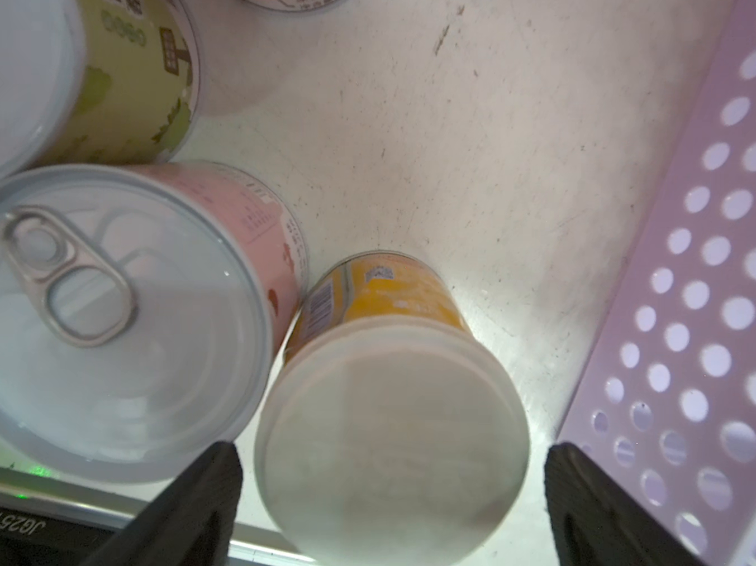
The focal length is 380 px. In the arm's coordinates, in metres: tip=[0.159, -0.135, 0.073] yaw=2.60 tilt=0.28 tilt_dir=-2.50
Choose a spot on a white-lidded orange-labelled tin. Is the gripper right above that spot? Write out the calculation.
White-lidded orange-labelled tin: at (390, 416)
Spot straight below the gripper: (389, 463)
Offset right in the picture: about -0.001 m
Offset up in the picture: about 0.017 m
Picture right, in the arm's axes = (cos(yaw), sin(yaw)) = (cos(2.60), sin(2.60)) = (-0.857, 0.516)
Picture up, in the arm's axes = (-sin(yaw), cos(yaw)) = (-0.516, -0.857)
Move = offset right * picture right + offset up * picture up = -0.001 * (-0.857, 0.516) + 0.017 * (-0.516, -0.857) = (-0.008, -0.015) m
Goal = tip + move = (0.159, -0.135) + (-0.008, -0.015) = (0.151, -0.150) m
Length of the move = sqrt((-0.008)^2 + (-0.015)^2) = 0.017 m
Lined up (within 0.02 m)? 0.017 < 0.02, so yes
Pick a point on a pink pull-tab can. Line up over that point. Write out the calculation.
Pink pull-tab can: at (103, 317)
Spot straight below the gripper: (389, 463)
Offset right in the picture: about -0.066 m
Offset up in the picture: about 0.037 m
Picture right, in the arm's axes = (cos(yaw), sin(yaw)) = (cos(2.60), sin(2.60)) = (-0.857, 0.516)
Picture up, in the arm's axes = (-sin(yaw), cos(yaw)) = (-0.516, -0.857)
Move = offset right * picture right + offset up * picture up = -0.066 * (-0.857, 0.516) + 0.037 * (-0.516, -0.857) = (0.037, -0.066) m
Goal = tip + move = (0.159, -0.135) + (0.037, -0.066) = (0.196, -0.201) m
Length of the move = sqrt(0.037^2 + (-0.066)^2) = 0.076 m
Already lined up (within 0.02 m)? 0.076 >= 0.02, so no
